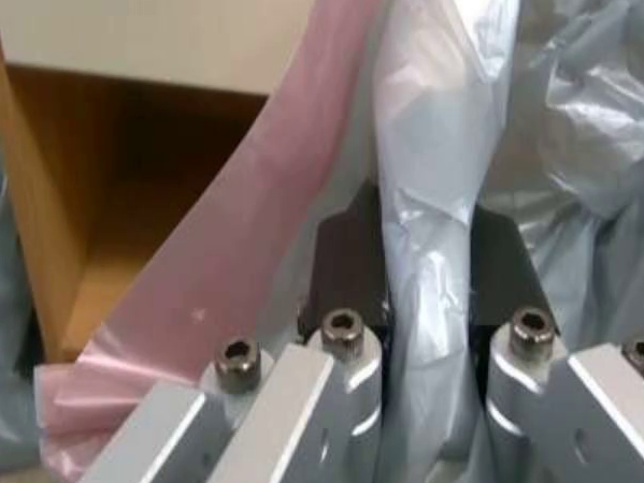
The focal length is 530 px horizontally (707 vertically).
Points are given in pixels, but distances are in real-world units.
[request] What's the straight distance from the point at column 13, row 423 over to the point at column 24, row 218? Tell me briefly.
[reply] Straight line: 0.134 meters.
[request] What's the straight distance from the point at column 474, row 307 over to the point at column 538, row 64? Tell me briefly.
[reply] Straight line: 0.070 meters.
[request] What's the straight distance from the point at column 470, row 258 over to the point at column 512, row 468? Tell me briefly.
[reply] Straight line: 0.033 meters.
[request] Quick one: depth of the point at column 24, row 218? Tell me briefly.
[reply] Estimated at 0.394 meters.
